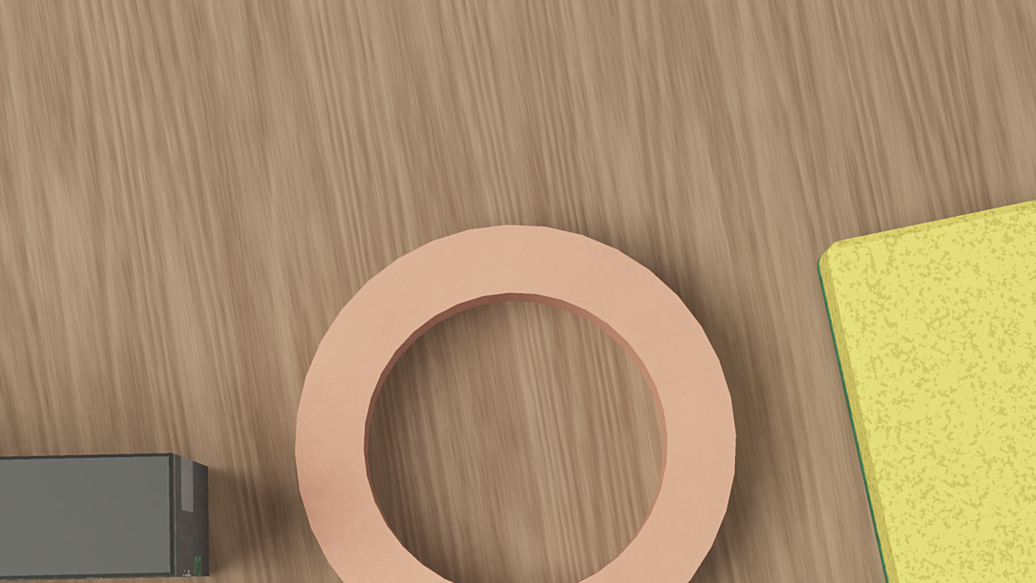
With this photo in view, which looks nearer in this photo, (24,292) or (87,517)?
(87,517)

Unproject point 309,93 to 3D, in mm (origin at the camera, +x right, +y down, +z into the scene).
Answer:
(-54, -51, 812)

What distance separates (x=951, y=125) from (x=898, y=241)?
49 millimetres

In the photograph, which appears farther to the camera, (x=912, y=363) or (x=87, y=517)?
(x=912, y=363)

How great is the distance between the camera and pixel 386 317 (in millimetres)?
782

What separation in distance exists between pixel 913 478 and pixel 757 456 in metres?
0.048

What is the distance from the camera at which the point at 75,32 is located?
0.813 m

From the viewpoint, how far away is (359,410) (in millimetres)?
780

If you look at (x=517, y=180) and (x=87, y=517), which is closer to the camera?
(x=87, y=517)

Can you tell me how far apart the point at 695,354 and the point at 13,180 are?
183 millimetres

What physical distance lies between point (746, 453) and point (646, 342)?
4.5 cm

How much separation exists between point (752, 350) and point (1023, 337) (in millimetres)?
72

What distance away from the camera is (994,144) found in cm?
81.1

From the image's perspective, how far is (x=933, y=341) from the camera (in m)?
0.776

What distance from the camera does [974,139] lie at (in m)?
0.811

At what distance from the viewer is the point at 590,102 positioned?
0.812 meters

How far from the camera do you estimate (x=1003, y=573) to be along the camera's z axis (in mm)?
770

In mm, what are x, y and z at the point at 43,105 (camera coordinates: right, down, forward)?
(-123, -48, 811)

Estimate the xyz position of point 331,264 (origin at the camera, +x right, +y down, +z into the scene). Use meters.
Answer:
(-0.048, -0.007, 0.808)

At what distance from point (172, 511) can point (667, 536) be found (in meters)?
0.132

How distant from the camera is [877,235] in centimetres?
77.9
